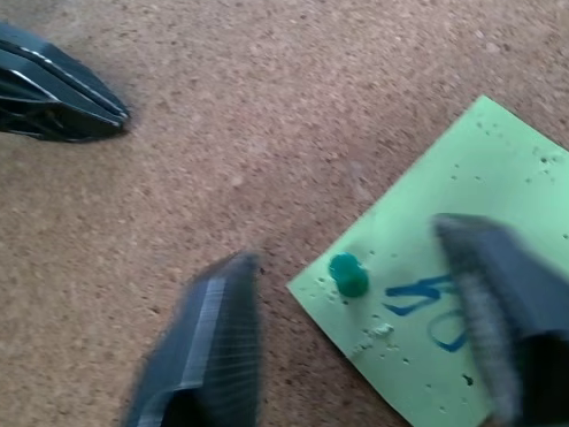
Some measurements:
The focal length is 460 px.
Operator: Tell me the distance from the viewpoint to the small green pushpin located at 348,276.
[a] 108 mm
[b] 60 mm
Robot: a
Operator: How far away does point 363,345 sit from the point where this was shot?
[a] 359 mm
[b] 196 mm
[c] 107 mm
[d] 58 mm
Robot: c
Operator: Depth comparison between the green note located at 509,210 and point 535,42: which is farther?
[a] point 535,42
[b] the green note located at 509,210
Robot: a
